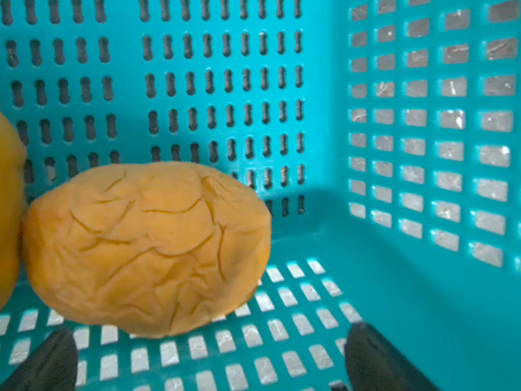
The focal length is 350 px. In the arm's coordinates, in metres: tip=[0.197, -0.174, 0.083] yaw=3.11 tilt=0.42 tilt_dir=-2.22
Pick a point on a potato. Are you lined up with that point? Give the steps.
Potato: at (145, 250)
Spot straight below the gripper: (191, 301)
Offset right in the picture: about -0.015 m
Offset up in the picture: about 0.017 m
Picture right, in the arm's axes = (cos(yaw), sin(yaw)) = (cos(3.11), sin(3.11)) = (-1.000, 0.032)
Picture up, in the arm's axes = (-sin(yaw), cos(yaw)) = (-0.032, -1.000)
Move = offset right * picture right + offset up * picture up = -0.015 * (-1.000, 0.032) + 0.017 * (-0.032, -1.000) = (0.014, -0.017) m
Target = tip + move = (0.197, -0.174) + (0.014, -0.017) = (0.211, -0.191) m
Distance to move = sqrt(0.014^2 + (-0.017)^2) = 0.022 m
Lined up (within 0.02 m)? 0.022 >= 0.02, so no
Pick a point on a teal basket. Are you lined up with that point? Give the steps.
Teal basket: at (392, 21)
Spot straight below the gripper: (191, 301)
Offset right in the picture: about 0.086 m
Offset up in the picture: about 0.091 m
Picture right, in the arm's axes = (cos(yaw), sin(yaw)) = (cos(3.11), sin(3.11)) = (-1.000, 0.032)
Picture up, in the arm's axes = (-sin(yaw), cos(yaw)) = (-0.032, -1.000)
Move = offset right * picture right + offset up * picture up = 0.086 * (-1.000, 0.032) + 0.091 * (-0.032, -1.000) = (-0.089, -0.088) m
Target = tip + move = (0.197, -0.174) + (-0.089, -0.088) = (0.108, -0.262) m
Distance to move = sqrt((-0.089)^2 + (-0.088)^2) = 0.125 m
Lined up (within 0.02 m)? 0.125 >= 0.02, so no
